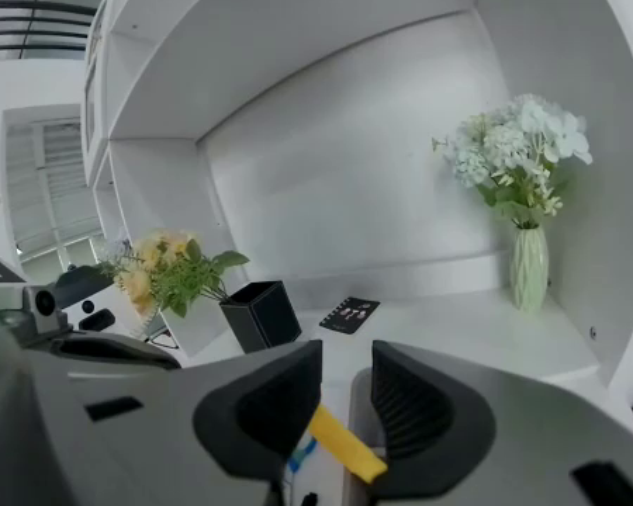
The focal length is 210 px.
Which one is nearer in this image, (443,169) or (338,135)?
(443,169)

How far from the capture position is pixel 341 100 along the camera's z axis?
335 mm

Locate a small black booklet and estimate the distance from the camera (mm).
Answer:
[349, 314], 391 mm

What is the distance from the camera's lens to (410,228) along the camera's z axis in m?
0.36

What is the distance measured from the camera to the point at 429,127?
284mm

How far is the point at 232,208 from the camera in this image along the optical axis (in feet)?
1.84

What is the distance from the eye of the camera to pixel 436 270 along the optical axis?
0.34 metres

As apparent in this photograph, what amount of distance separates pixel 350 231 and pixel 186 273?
0.29 metres

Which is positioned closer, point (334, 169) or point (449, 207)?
point (449, 207)

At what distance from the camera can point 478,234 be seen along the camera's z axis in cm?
30.3

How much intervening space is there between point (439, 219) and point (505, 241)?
0.418 feet

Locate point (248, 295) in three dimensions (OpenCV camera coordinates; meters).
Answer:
(-0.137, 0.086, 0.422)

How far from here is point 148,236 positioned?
0.23 metres

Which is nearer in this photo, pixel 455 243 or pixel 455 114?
pixel 455 114

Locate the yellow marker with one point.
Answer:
(341,444)

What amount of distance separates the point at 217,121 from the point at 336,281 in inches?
19.29

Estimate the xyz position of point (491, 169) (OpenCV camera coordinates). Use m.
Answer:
(0.163, -0.078, 0.150)

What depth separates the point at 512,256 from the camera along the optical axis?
220 millimetres

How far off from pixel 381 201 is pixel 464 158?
20.5 cm
